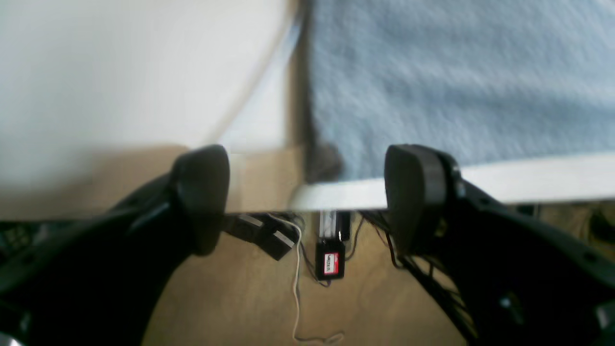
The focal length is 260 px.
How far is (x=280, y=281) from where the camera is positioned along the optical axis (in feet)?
2.83

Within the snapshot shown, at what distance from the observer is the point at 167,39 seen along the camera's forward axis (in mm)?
132

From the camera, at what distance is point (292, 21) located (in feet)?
0.48

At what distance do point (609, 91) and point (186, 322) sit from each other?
1.03 metres

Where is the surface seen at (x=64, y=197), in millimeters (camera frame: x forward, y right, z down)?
(127, -122, 11)

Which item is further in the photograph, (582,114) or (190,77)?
(582,114)

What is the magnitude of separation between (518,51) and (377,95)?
12.2cm

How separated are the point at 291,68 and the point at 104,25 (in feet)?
0.30

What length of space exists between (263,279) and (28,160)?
803 millimetres

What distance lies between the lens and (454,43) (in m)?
0.18

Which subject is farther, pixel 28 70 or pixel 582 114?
pixel 582 114

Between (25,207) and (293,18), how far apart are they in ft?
0.55

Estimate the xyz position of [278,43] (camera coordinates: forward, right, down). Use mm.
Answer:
(146, -19, -74)

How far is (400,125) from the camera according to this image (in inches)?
6.79

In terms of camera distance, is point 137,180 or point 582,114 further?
point 582,114

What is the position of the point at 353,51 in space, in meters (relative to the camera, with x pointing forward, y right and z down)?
(0.158, 0.025, -0.075)

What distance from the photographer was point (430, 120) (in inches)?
7.05

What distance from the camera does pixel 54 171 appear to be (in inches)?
4.91

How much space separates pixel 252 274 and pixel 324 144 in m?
0.78

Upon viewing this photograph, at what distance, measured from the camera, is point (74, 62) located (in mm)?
122

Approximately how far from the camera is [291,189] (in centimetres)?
15.8
